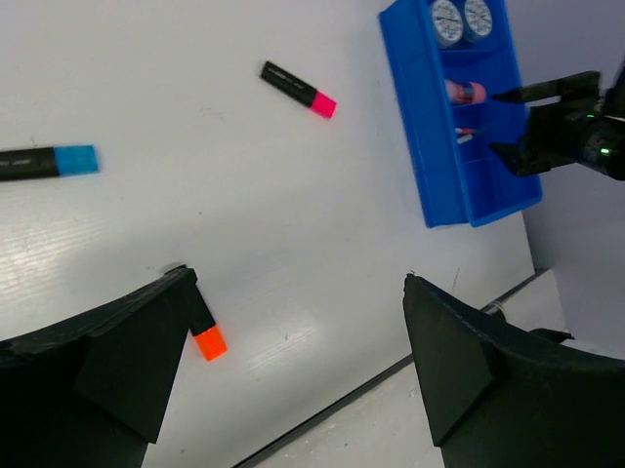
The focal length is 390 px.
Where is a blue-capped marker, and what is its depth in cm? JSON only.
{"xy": [57, 161], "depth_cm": 34.0}
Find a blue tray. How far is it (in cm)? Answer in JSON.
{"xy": [486, 190], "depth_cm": 68.0}
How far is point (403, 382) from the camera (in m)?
0.556
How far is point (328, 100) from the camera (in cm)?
49.6
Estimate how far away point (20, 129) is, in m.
0.340
